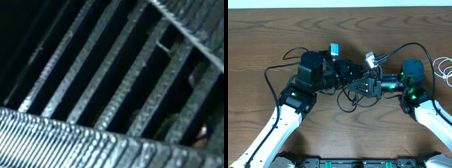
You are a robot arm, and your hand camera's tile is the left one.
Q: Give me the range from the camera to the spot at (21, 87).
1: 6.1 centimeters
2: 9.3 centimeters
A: 1
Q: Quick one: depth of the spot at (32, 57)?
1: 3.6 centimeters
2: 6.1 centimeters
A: 2
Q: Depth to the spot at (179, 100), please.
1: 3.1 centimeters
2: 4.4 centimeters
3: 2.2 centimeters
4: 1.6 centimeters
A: 2
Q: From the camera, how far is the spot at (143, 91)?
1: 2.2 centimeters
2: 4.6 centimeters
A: 2
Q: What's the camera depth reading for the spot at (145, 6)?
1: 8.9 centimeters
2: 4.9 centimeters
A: 2
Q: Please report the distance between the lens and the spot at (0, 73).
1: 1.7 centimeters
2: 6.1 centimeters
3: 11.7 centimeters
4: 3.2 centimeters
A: 2
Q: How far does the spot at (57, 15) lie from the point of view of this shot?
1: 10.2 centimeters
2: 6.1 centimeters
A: 2
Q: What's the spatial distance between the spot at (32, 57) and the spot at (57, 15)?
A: 0.8 centimeters
